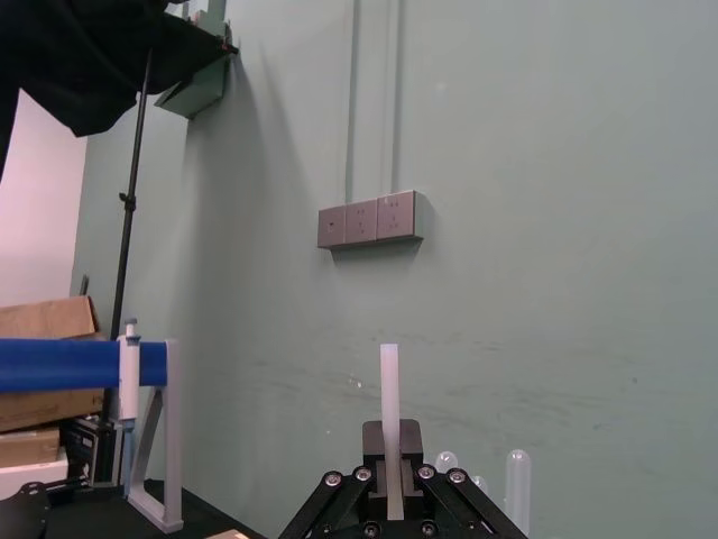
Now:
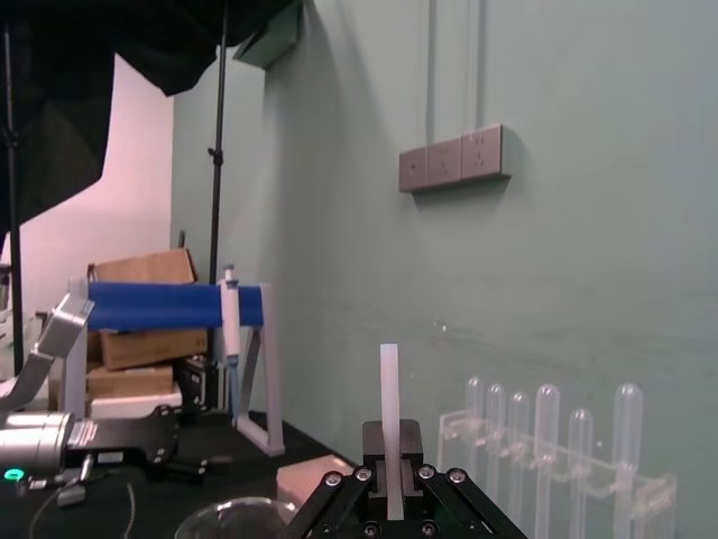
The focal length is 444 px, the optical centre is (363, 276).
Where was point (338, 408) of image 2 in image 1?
[248, 471]
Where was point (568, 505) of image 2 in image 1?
out of view
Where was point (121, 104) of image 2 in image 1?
[25, 140]
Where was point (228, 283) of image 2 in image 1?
[128, 339]
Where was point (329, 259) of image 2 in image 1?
[245, 313]
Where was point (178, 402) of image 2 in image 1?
[62, 472]
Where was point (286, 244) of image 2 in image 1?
[200, 295]
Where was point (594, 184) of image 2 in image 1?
[496, 250]
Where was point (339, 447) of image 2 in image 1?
[247, 519]
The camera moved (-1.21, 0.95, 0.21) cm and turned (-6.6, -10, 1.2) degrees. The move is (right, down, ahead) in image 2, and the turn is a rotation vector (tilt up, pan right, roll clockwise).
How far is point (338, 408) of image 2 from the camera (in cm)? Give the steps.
In image 1: (248, 471)
Lens distortion: small
Without the rotation = (248, 471) rotated by (6.6, 10, -1.2) degrees = (334, 410)
Disparity in x = 334 - 338 = -4 px, too small to triangulate
Depth ≈ 120.5 cm
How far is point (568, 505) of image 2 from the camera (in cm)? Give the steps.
In image 1: out of view, so can't triangulate
Depth ≈ 66.3 cm
